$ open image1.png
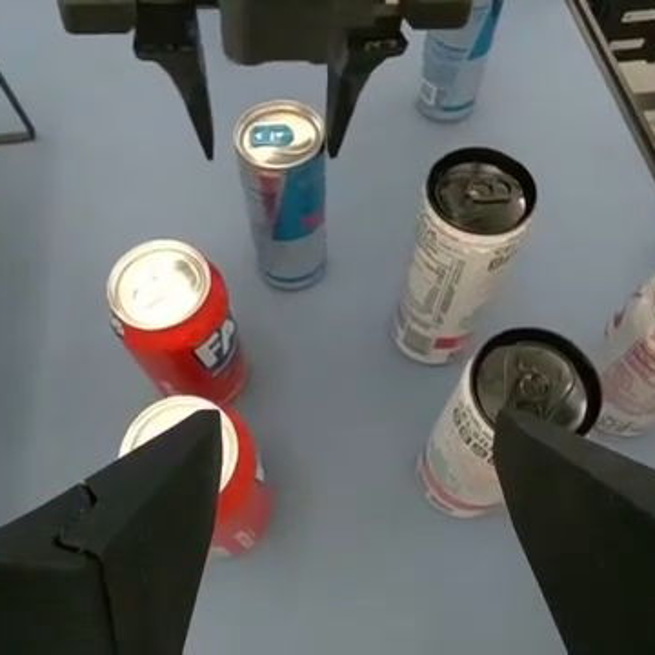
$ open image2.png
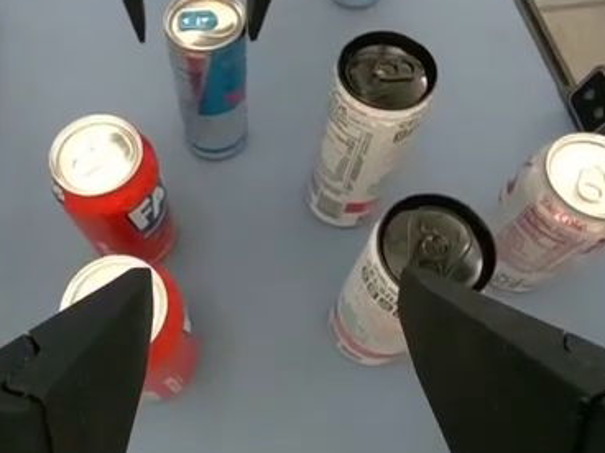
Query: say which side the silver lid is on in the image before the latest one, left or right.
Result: left
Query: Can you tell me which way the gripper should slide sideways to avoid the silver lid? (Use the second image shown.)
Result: right
